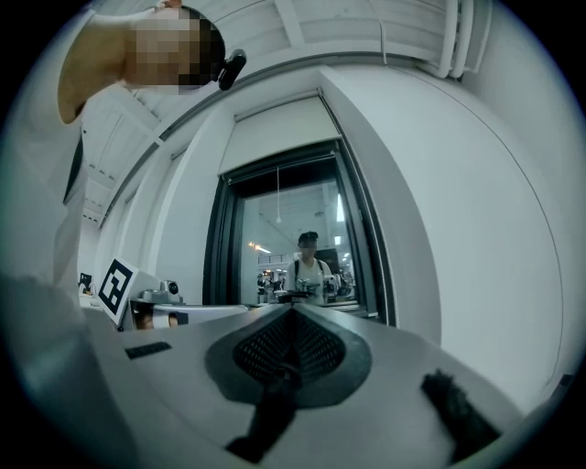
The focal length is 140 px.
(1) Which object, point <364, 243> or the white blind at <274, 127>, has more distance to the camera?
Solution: the white blind at <274, 127>
